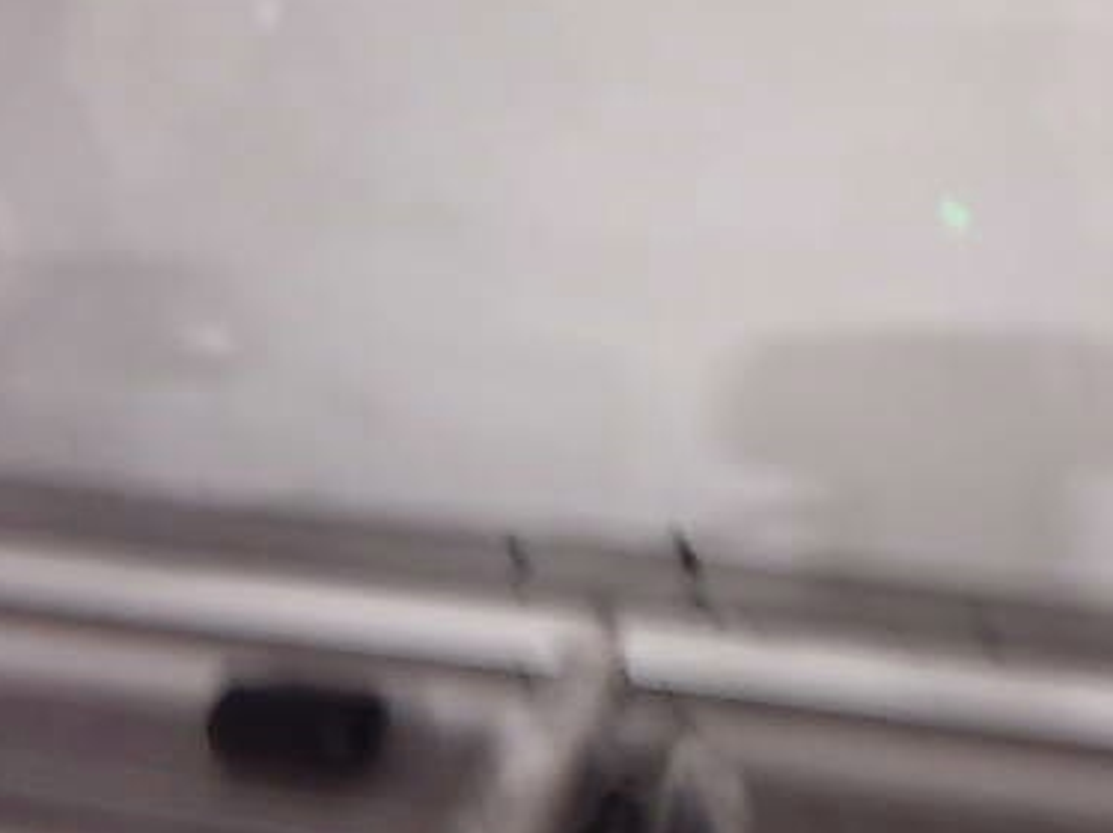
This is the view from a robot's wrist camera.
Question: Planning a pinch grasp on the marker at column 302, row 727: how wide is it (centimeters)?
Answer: ~2.2 cm.

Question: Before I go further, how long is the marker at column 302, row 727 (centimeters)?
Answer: ~3.8 cm.

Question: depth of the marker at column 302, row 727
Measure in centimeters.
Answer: ~28.6 cm.

